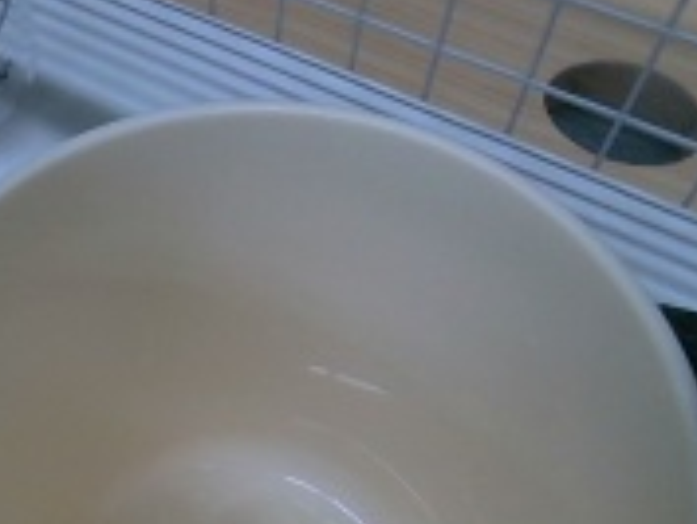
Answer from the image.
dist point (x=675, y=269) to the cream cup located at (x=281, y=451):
14.1 centimetres
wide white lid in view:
no
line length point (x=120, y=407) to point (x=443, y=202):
5.2 centimetres
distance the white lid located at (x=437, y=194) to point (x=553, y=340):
not in frame
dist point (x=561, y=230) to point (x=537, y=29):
23.8 centimetres
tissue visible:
no
